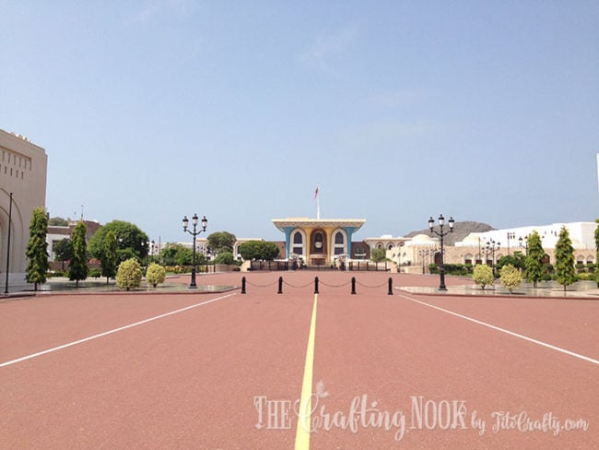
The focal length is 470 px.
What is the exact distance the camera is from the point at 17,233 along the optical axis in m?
30.6

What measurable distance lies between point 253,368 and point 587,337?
7913mm

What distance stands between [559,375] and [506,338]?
340cm

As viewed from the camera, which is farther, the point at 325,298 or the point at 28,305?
the point at 325,298

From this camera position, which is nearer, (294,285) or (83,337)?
(83,337)

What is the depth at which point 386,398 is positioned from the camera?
217 inches

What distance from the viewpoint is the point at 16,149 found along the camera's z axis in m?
29.7

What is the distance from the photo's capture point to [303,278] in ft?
162

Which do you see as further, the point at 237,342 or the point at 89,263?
the point at 89,263

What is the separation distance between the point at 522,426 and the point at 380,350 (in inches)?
155

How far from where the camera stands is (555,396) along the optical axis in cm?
570

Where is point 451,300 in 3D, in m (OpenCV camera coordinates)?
(6.87, 3.40, 21.53)

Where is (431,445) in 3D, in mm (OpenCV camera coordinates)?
(1175, 1960, 4219)

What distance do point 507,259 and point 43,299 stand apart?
5552 cm

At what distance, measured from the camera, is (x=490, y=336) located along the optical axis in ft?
34.3

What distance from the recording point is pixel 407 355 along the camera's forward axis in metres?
8.12

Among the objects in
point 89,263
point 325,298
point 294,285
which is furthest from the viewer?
point 89,263

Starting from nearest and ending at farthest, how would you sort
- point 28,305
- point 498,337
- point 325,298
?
point 498,337, point 28,305, point 325,298

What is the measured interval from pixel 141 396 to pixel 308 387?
202 cm

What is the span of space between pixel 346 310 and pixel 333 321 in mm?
3259

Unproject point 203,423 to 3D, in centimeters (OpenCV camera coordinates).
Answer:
(-94, 194, 465)

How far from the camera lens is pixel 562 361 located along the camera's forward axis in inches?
303

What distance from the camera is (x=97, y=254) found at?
207 feet
